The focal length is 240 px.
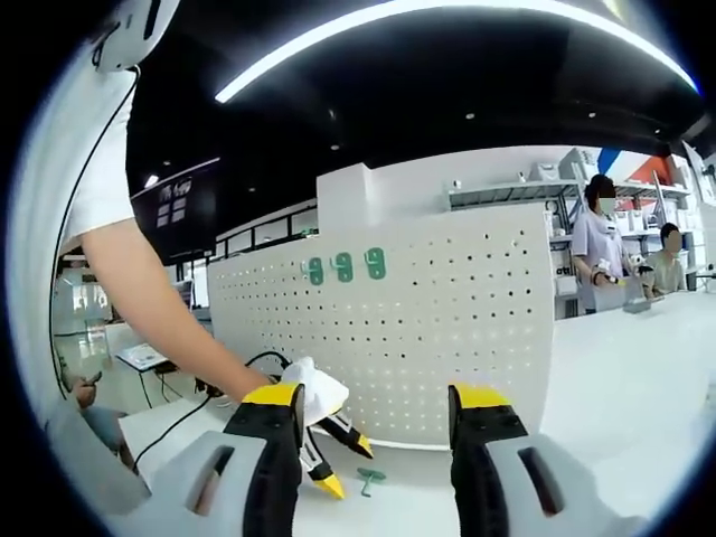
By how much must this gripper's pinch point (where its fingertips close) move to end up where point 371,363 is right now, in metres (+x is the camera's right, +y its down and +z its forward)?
(-0.010, 0.079, 0.217)

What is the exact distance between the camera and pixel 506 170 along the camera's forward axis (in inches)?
92.94

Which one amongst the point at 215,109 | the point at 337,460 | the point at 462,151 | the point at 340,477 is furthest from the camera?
the point at 462,151

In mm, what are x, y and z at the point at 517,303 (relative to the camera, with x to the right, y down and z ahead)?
(192, 38, 268)

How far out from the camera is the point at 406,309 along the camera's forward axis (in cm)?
32.3

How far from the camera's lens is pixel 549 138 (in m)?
2.036

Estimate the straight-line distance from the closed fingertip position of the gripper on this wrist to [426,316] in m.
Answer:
0.196

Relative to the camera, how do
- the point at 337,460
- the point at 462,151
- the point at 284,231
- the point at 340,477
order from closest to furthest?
the point at 340,477, the point at 337,460, the point at 462,151, the point at 284,231

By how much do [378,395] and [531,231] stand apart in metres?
0.330

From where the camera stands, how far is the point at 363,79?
5.476 feet

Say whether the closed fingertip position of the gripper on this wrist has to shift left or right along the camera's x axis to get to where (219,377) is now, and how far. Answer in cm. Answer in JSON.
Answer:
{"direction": "left", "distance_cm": 20.0}

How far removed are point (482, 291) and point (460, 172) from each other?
2.810 m

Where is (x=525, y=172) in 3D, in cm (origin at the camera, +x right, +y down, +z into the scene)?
(188.6, -125.2, 226.4)

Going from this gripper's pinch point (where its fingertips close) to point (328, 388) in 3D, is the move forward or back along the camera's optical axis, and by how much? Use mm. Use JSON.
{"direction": "forward", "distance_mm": 120}

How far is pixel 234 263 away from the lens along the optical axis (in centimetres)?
46.0

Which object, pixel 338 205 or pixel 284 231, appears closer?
pixel 338 205

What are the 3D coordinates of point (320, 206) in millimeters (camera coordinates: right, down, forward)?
(-690, -932, 3084)

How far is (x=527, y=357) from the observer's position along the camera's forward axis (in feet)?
0.855

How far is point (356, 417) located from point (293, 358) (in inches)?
6.15

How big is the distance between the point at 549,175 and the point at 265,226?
472.9cm

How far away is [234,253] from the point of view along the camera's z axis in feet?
15.372

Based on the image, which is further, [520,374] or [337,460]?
[337,460]

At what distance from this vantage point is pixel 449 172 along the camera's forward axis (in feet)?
8.704

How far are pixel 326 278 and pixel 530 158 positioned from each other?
10.297 ft

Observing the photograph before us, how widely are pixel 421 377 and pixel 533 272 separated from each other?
0.214 metres

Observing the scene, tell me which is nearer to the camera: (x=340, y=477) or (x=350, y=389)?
(x=340, y=477)

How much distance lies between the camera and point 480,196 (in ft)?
7.275
